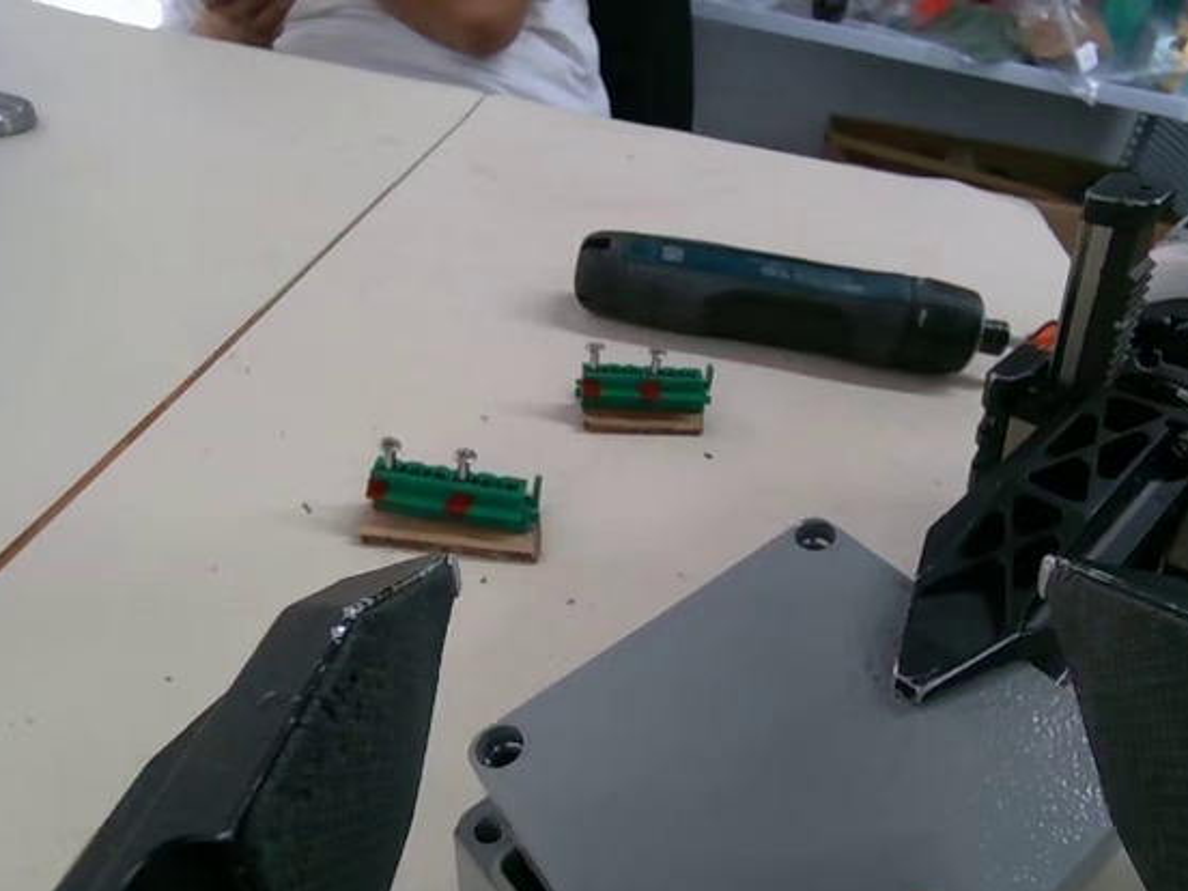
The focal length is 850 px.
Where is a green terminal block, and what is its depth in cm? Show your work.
Pixel: (414, 489)
Endpoints: (371, 472), (539, 500)
Size in the image = sqrt((539 - 371)**2 + (500 - 472)**2) = 170 px
Actual size ~ 4.7 cm
Depth = focal length * actual size / size in the image = 850 * 4.7 / 170 = 23.5 cm
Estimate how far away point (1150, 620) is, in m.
0.079
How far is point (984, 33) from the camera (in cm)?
121.9
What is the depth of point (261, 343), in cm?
30.8
